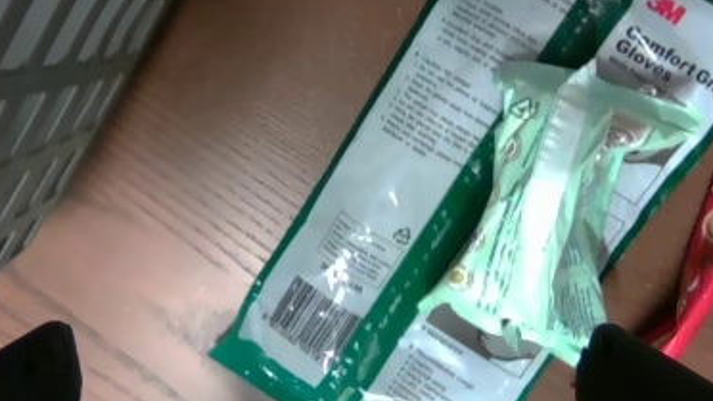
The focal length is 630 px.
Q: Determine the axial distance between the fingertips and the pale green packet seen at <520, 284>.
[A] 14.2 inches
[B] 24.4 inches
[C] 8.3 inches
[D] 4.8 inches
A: [D] 4.8 inches
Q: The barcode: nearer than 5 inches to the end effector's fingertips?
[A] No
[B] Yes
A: [A] No
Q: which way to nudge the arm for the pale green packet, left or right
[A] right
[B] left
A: [A] right
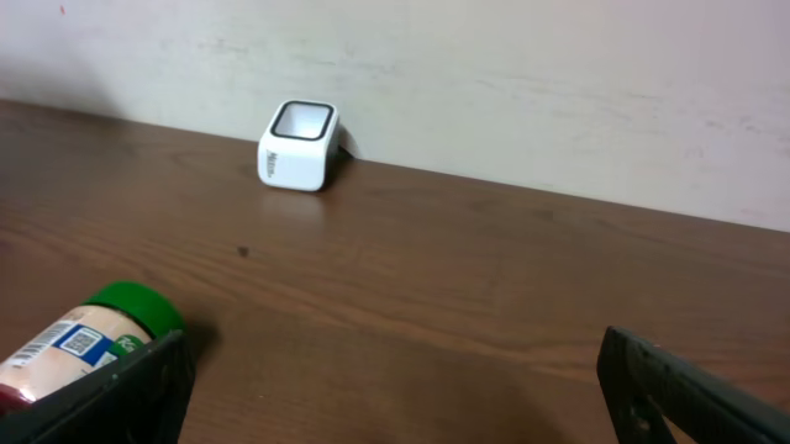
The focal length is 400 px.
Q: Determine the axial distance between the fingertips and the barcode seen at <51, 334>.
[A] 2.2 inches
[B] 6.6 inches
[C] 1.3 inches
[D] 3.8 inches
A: [D] 3.8 inches
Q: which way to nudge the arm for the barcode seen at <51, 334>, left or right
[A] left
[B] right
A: [A] left
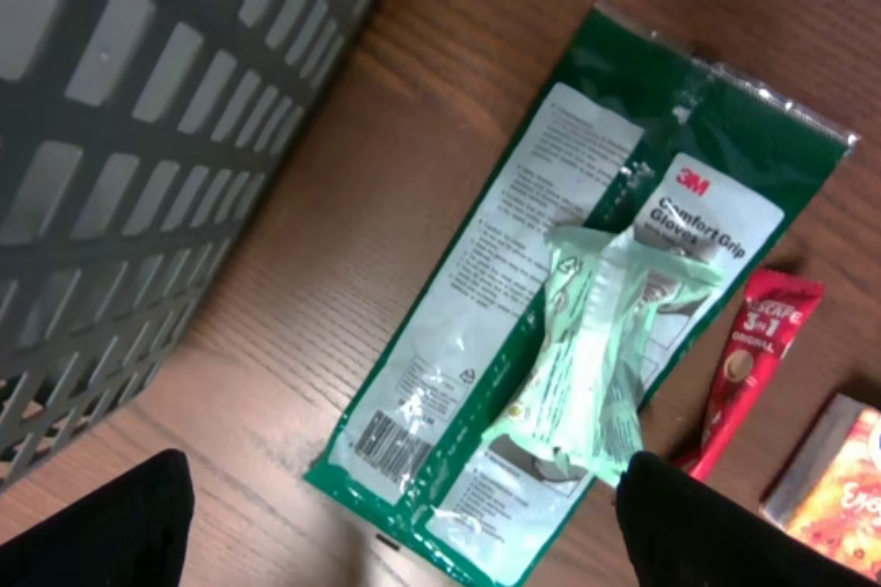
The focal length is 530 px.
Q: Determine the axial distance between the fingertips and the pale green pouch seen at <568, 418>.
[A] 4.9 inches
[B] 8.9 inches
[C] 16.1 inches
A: [A] 4.9 inches
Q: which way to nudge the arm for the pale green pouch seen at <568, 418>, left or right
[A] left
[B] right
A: [B] right
